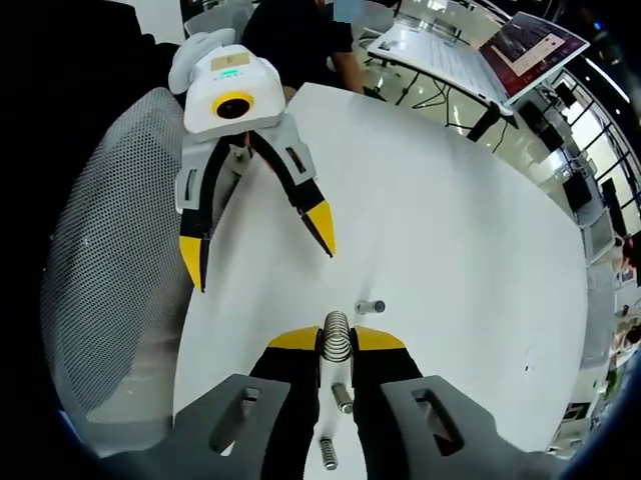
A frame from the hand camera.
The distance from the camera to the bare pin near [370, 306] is 187 millimeters.
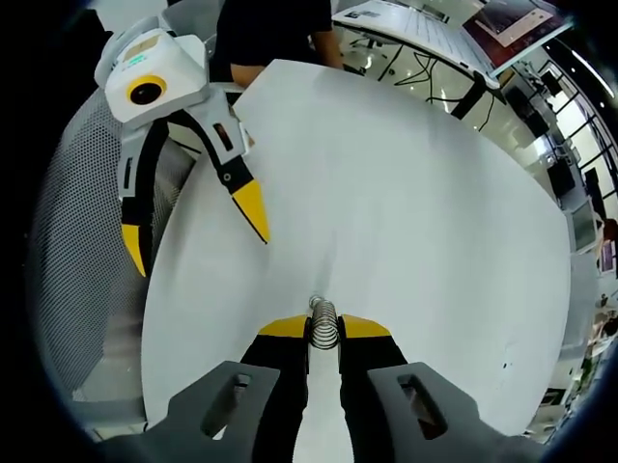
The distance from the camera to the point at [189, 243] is 200 millimeters.
